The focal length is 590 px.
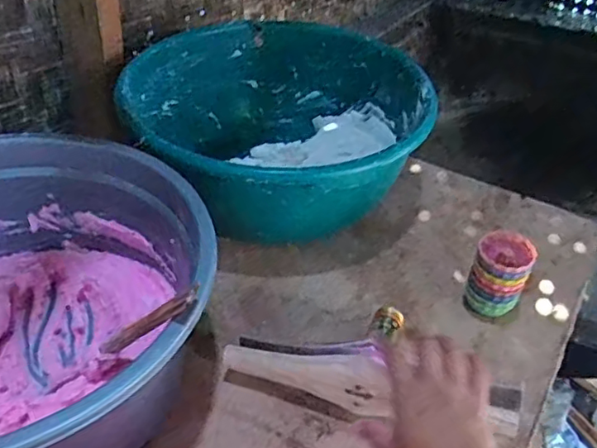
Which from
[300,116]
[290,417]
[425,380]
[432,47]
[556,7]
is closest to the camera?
[425,380]

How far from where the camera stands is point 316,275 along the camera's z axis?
764 mm

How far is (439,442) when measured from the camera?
1.507 feet

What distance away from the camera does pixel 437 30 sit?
208.5cm

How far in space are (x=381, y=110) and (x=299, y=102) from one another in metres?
0.16

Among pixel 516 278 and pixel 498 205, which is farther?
pixel 498 205

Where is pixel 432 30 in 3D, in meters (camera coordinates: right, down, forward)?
(0.478, -0.690, 2.106)

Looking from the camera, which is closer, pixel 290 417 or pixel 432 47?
pixel 290 417

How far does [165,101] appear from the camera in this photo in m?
0.94

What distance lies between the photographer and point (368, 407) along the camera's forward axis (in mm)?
587

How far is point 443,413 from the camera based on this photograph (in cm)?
46.6

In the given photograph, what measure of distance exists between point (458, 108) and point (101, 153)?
180.2 cm

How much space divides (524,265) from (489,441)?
0.28 m

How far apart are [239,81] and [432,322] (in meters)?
0.55

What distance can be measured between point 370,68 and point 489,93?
4.322 feet

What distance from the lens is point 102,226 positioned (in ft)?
2.39

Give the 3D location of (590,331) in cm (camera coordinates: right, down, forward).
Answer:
(73.3, 27.1, 148.3)

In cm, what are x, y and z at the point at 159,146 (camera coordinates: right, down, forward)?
(-16.4, -9.1, 69.7)

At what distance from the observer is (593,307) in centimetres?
147.3

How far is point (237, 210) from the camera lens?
765mm

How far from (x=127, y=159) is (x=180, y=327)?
10.16 inches

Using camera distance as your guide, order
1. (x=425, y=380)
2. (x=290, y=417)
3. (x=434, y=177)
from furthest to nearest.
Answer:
(x=434, y=177) > (x=290, y=417) > (x=425, y=380)

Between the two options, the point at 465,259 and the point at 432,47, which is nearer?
the point at 465,259
